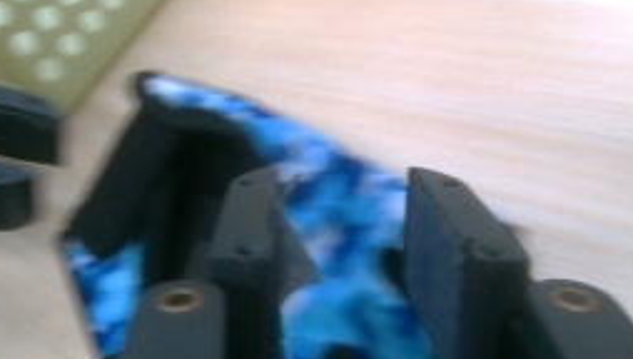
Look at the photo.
How far is the point at (352, 93) from me, looking through this camera?
1) 1.8 in 2) 7.5 in 3) 4.7 in 4) 2.9 in

2

The point at (375, 183) closer than the point at (38, 33)?
1) Yes 2) No

1

Is the point at (160, 115) more in the foreground than the point at (330, 68)?
1) Yes 2) No

1

If you measured straight from the point at (160, 115) to the point at (330, 68) with a ruler, what would you get?
1) 5.3 in 2) 3.4 in

2

